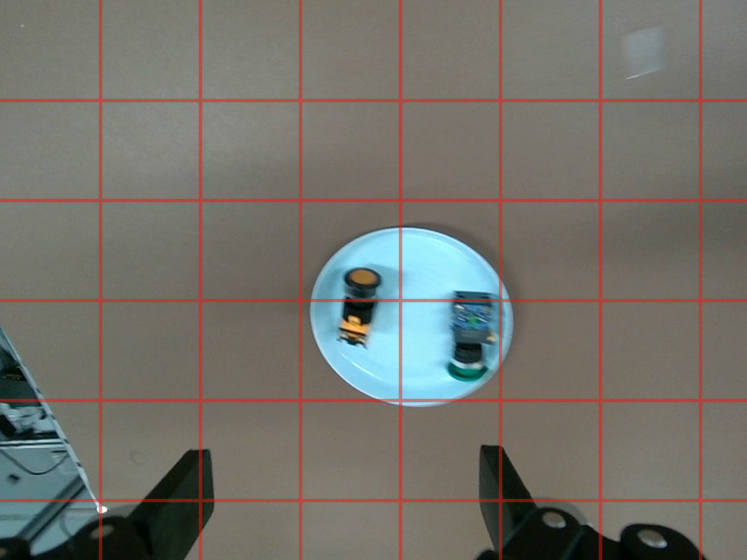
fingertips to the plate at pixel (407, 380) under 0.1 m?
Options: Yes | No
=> No
